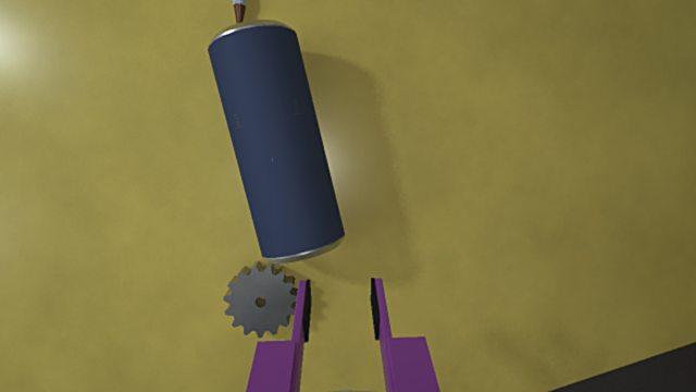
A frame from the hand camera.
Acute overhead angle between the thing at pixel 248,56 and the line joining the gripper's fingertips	78°
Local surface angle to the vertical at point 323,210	49°
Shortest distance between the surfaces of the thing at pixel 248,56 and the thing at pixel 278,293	8 millimeters
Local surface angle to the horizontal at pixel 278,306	0°
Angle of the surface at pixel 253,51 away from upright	87°
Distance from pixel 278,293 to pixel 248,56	146 millimeters
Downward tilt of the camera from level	83°
